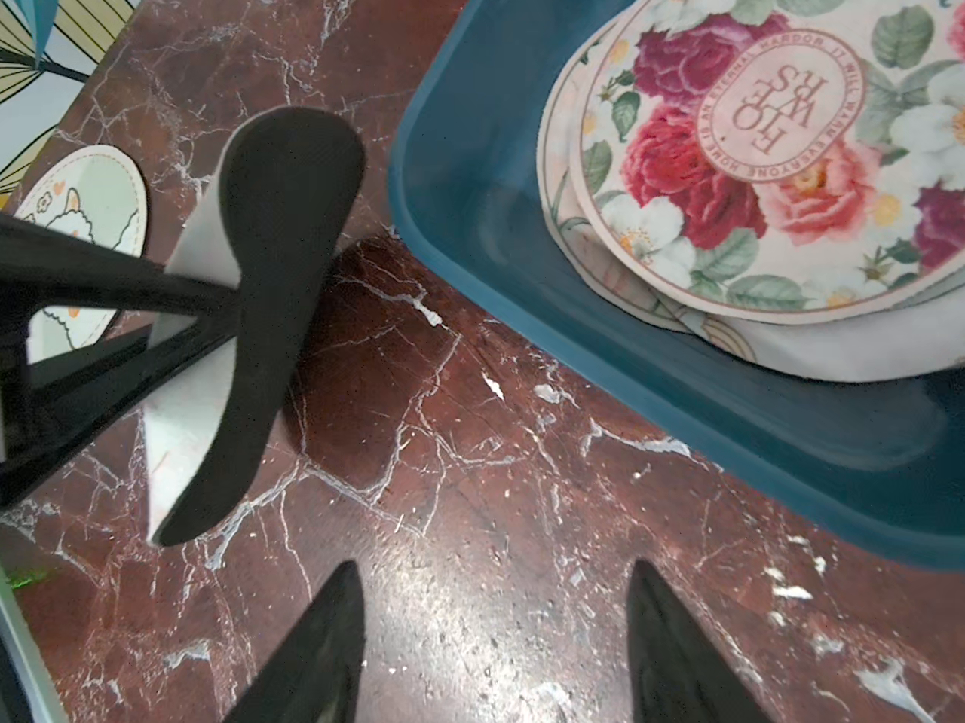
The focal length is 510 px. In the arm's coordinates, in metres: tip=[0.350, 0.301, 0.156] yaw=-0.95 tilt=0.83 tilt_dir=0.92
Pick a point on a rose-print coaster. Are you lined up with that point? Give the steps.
Rose-print coaster: pixel (751, 199)
Spot straight below the gripper: (591, 526)
Offset right in the picture ~ 0.077 m
Offset up in the picture ~ 0.121 m
Picture right, in the arm's axes = (cos(yaw), sin(yaw)) = (cos(-0.95), sin(-0.95)) = (0.582, -0.813)
Picture up, in the arm's axes = (-sin(yaw), cos(yaw)) = (0.813, 0.582)
Move = offset right * picture right + offset up * picture up = 0.077 * (0.582, -0.813) + 0.121 * (0.813, 0.582) = (0.143, 0.008) m
New position = tip + move = (0.350, 0.301) + (0.143, 0.008) = (0.493, 0.309) m
Length of the move = sqrt(0.143**2 + 0.008**2) = 0.143 m
Lined up (within 0.02 m)? 0.143 >= 0.02, so no
